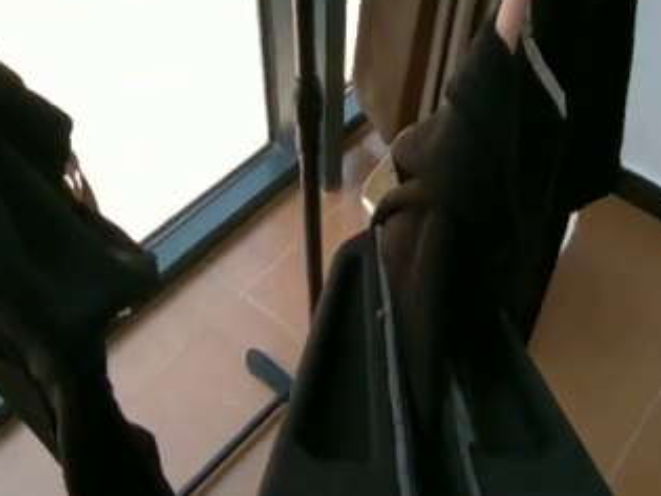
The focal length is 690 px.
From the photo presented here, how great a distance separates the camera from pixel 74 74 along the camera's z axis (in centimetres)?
131.7

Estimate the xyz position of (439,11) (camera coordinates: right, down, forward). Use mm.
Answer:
(229, -496, 1444)

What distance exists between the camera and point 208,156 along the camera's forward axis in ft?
5.439

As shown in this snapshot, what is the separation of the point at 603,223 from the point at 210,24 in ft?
3.368

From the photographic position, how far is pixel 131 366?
1.426 meters

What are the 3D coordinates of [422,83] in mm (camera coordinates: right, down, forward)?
(216, -385, 1603)

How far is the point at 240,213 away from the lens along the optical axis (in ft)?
5.399

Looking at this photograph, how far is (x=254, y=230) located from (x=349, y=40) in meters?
0.497

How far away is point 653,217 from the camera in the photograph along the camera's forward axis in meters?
1.661

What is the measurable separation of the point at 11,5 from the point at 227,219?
0.636 metres

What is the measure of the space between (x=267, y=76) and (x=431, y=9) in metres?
0.409

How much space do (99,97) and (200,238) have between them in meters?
0.377

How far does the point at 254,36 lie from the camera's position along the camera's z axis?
1590 millimetres

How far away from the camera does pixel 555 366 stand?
140.8 centimetres

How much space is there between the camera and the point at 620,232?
5.356 feet

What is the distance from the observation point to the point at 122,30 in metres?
1.339

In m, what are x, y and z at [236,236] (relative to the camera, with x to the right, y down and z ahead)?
(-0.227, -0.027, 1.640)

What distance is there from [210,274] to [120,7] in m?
0.589
